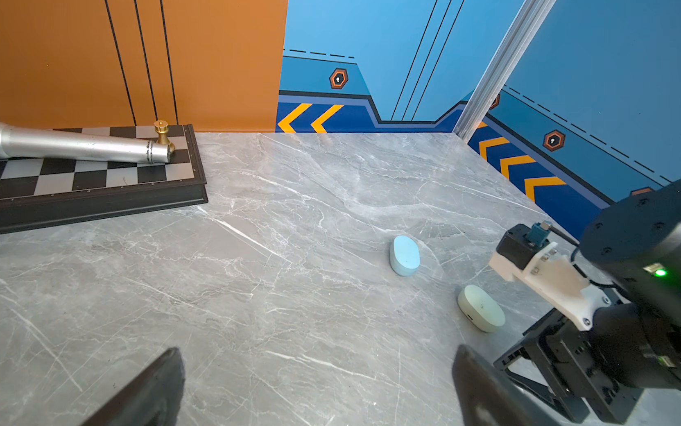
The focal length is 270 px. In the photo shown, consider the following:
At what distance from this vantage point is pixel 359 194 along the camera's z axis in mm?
531

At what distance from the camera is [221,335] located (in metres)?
0.298

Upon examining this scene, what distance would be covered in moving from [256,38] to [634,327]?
0.597 metres

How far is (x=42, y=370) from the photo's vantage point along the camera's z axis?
23.5 centimetres

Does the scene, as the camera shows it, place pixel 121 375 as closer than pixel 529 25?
Yes

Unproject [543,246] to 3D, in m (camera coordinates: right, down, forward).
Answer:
(0.193, 0.030, 0.280)

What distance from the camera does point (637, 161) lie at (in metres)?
0.581

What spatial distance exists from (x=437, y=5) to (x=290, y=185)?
1.610ft

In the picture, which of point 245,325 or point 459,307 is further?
point 459,307

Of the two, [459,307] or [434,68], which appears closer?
[459,307]

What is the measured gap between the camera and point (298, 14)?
19.51 inches

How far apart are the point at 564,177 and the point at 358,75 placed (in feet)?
1.745

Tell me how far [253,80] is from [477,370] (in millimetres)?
576

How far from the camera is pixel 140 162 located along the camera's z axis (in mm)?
374

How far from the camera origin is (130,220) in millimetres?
357

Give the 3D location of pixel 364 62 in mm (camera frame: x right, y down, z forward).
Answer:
(51, -317, 616)

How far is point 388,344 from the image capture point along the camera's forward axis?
0.346 metres
